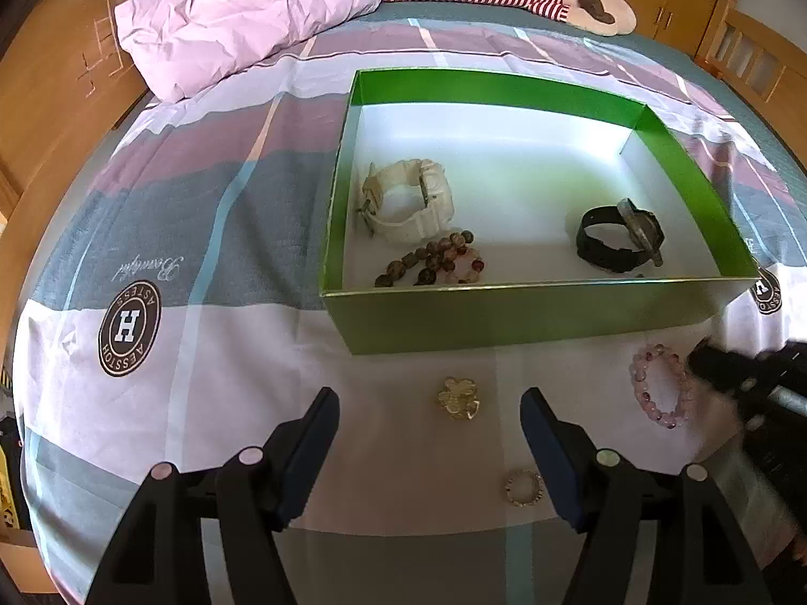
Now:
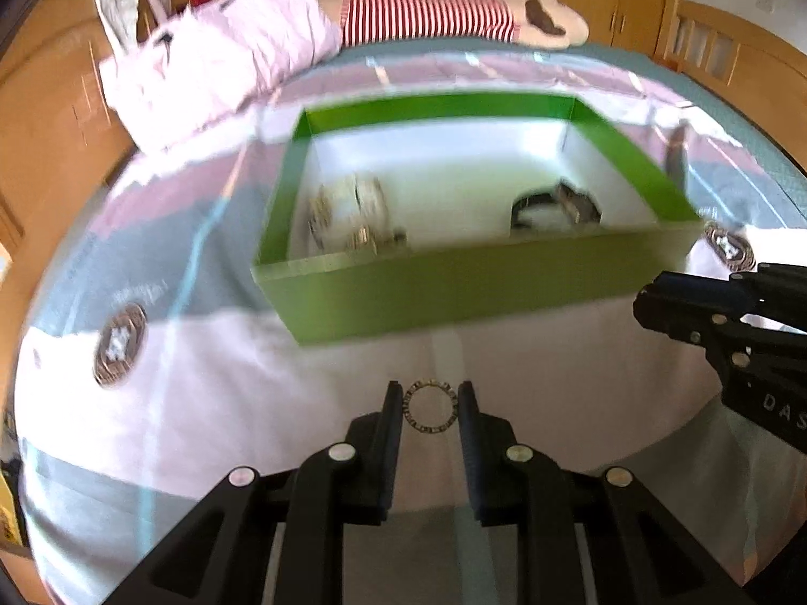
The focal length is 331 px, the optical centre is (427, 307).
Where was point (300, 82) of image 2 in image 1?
[337, 35]
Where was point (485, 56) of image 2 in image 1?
[534, 34]
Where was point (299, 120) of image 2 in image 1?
[352, 88]
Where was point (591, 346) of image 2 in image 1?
[638, 377]
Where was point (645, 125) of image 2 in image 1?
[692, 136]
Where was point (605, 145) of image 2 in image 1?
[668, 160]
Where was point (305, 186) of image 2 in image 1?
[355, 165]
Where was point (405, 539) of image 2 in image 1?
[455, 557]
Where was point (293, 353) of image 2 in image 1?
[343, 363]
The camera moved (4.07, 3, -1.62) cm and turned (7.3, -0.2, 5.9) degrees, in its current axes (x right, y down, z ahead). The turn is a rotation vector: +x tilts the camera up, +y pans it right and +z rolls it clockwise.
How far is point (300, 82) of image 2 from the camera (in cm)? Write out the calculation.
Same point in image 1: (337, 35)
Lens distortion: too large to triangulate
Estimated depth ≈ 50.7 cm
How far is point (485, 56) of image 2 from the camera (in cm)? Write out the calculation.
Same point in image 1: (534, 34)
Lens distortion: too large to triangulate
Estimated depth ≈ 56.2 cm
